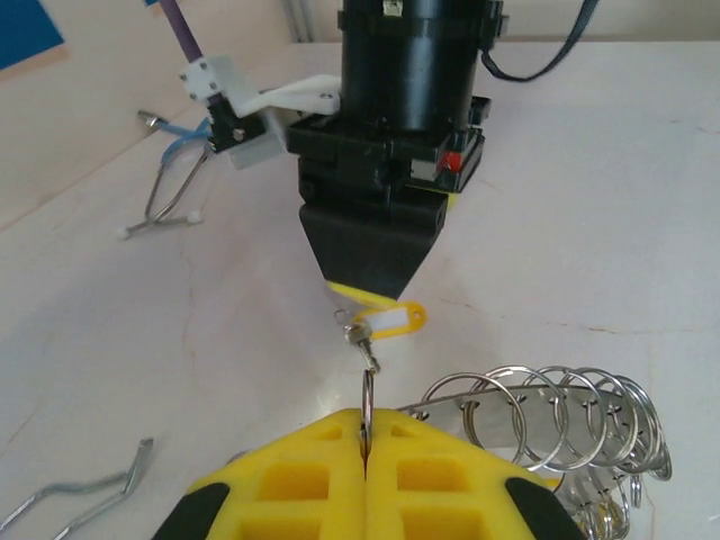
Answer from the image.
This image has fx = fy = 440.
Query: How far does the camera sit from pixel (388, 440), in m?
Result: 0.077 metres or so.
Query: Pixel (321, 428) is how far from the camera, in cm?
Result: About 8.2 centimetres.
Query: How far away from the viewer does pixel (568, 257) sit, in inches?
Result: Roughly 11.7 inches.
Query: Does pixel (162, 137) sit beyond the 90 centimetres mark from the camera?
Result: no
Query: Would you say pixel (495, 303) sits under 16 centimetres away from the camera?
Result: no
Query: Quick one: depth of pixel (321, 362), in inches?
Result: Estimated at 10.9 inches.
